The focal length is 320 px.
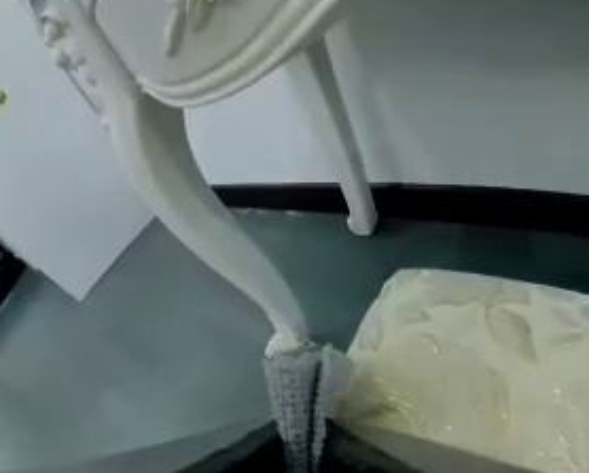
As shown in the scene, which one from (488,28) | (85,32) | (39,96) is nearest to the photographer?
(85,32)

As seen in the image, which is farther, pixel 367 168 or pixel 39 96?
pixel 39 96

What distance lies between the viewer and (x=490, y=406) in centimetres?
8.9

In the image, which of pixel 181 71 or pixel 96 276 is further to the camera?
pixel 96 276

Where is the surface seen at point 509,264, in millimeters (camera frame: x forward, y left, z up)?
(564, -434, -51)

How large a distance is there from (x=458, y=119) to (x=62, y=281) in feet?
4.53

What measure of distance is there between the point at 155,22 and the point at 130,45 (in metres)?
0.05

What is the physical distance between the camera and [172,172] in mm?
319

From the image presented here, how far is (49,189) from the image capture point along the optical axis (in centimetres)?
102.3

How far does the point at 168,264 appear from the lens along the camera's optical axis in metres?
1.08

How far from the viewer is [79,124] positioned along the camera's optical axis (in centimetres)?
106.0

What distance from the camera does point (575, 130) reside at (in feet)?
1.37

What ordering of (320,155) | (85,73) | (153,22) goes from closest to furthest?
(153,22)
(85,73)
(320,155)

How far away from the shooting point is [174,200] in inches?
13.03

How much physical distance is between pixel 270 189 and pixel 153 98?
69.6cm

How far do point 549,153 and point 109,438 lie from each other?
118.3 centimetres

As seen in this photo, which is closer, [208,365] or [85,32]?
[85,32]

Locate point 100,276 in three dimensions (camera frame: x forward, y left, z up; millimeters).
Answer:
(1211, 804, -157)

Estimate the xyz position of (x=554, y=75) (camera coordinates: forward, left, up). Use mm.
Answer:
(385, -398, 259)

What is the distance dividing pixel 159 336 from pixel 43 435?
0.57 m

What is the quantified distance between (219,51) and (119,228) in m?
1.29

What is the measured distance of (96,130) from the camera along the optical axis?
3.657ft

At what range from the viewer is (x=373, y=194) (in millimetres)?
758
